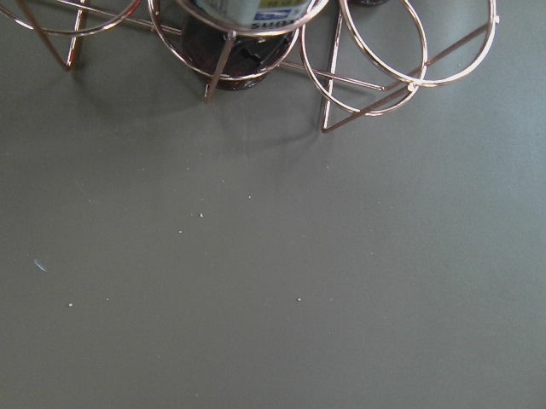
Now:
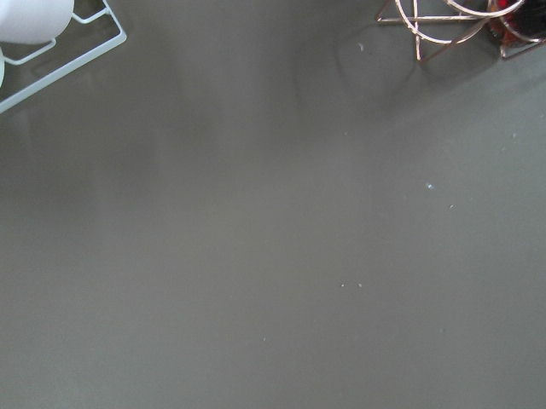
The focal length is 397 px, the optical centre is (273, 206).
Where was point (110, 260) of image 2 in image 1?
out of view
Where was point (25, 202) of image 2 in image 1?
out of view
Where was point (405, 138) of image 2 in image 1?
[18, 178]
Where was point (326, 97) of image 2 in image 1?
out of view
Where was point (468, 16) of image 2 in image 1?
[161, 26]
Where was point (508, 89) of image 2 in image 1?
[206, 147]
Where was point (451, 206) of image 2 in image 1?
[74, 302]
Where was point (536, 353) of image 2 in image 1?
out of view
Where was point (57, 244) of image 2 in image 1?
out of view
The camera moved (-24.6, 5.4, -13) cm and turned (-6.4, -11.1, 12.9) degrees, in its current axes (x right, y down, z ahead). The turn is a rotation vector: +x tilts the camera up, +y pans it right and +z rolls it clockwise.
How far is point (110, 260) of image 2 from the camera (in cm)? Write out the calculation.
In image 1: out of view, so can't triangulate
Depth ≈ 38.7 cm
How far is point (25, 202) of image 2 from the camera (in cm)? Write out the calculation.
In image 1: out of view, so can't triangulate
Depth ≈ 37.9 cm
